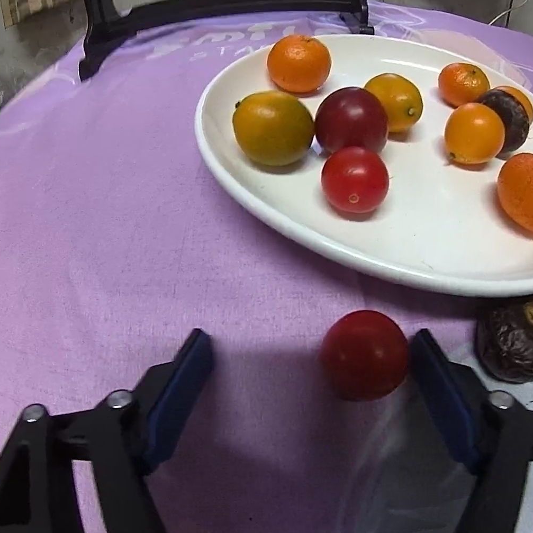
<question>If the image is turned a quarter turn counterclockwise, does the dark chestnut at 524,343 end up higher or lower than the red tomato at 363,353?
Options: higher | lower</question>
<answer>higher</answer>
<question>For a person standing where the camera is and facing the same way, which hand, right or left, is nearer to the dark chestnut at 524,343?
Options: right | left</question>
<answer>right</answer>
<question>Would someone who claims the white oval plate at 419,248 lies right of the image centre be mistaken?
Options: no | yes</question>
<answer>no</answer>
